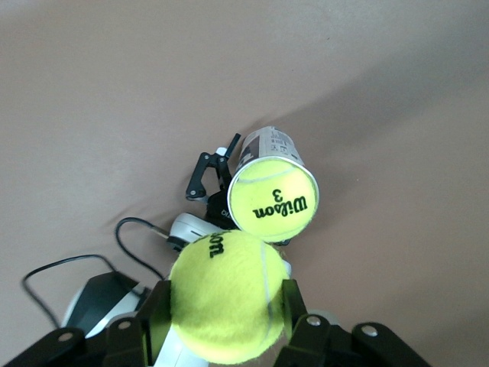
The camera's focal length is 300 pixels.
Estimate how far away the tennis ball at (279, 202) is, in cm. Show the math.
True size ≈ 6.9 cm
Edge pixels: (233, 180), (311, 218)
Size in pixels = √((311 − 233)² + (218 − 180)²) = 87 px
Depth = focal length × true size ÷ size in pixels = 300 × 6.9 ÷ 87 = 23.8 cm
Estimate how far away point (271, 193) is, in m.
0.222
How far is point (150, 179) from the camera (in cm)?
46.1
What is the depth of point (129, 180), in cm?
46.4
